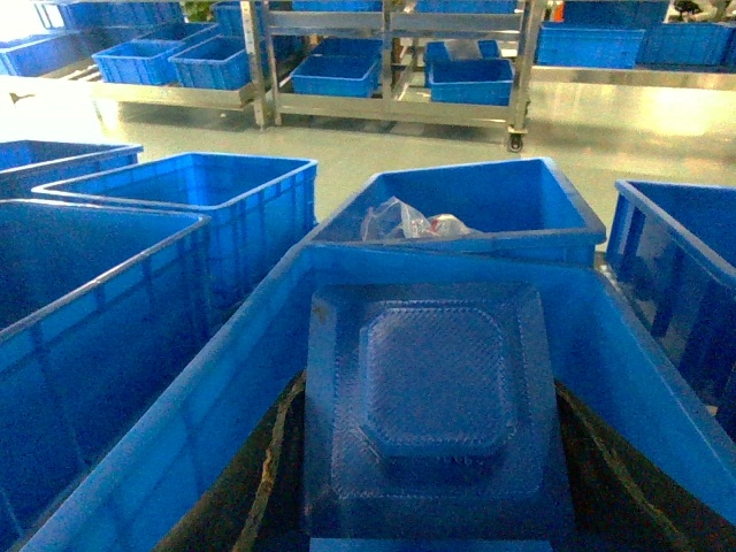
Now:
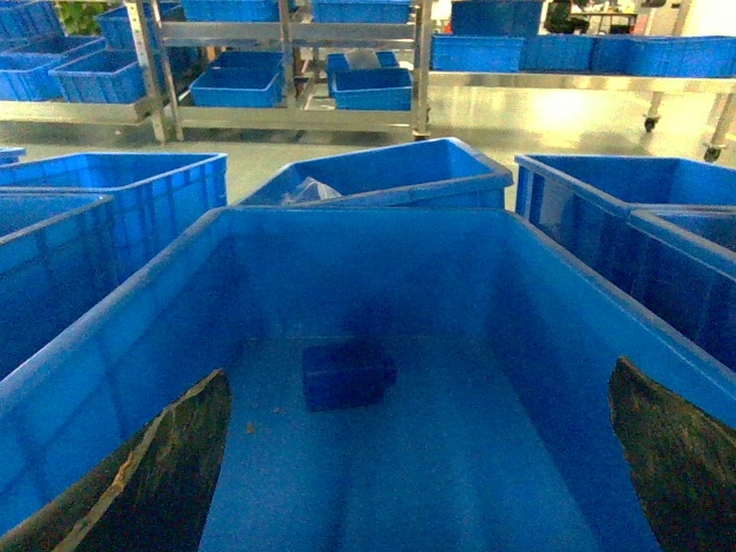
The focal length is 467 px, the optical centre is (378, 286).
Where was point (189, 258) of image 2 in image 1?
[270, 305]
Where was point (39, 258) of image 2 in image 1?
[144, 281]
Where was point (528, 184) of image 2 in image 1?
[627, 214]
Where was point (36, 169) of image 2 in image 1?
[150, 170]
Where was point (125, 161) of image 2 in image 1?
[225, 162]
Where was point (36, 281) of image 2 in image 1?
[139, 304]
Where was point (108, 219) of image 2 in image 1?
[204, 239]
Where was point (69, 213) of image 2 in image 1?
[171, 238]
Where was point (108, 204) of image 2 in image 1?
[205, 226]
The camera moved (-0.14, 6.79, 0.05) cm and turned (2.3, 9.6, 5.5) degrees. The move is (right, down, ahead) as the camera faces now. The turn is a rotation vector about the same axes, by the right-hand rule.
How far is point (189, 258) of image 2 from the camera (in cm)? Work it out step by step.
In image 1: (270, 305)
Lens distortion: small
Without the rotation = (270, 305) rotated by (-2.3, -9.6, -5.5) degrees = (187, 340)
Disparity in y = 340 - 258 = 82 px
Pixels from centre = 340 - 286 = 54 px
Depth = (focal length × move down - pixels from centre × move ahead) / disparity = (467 × 6.79 - 54 × 0.05) / 82 = (3170.93 - 2.7) / 82 = 3168.23 / 82 = 38.6 cm
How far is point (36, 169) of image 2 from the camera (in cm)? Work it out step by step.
In image 1: (150, 170)
Lens distortion: small
Without the rotation = (150, 170) rotated by (-2.3, -9.6, -5.5) degrees = (35, 207)
Disparity in y = 207 - 169 = 38 px
Pixels from centre = 207 - 286 = -79 px
Depth = (focal length × move down - pixels from centre × move ahead) / disparity = (467 × 6.79 - (-79) × 0.05) / 38 = (3170.93 - (-3.95)) / 38 = 3174.88 / 38 = 83.5 cm
